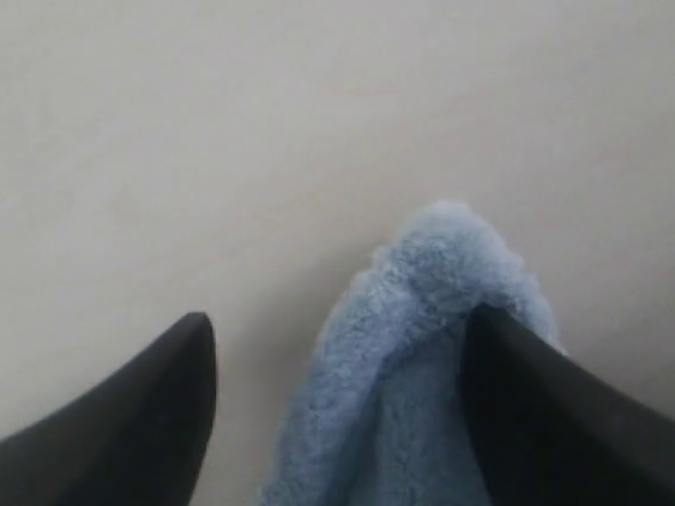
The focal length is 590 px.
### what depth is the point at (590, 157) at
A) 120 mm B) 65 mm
A

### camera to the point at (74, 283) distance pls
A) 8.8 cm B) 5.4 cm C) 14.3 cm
C

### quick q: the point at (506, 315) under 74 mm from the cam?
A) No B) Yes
A

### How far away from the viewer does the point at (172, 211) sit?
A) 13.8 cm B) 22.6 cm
A

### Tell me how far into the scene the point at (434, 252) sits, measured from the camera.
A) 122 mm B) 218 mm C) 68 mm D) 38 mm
A

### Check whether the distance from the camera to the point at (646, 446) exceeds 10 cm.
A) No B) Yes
A

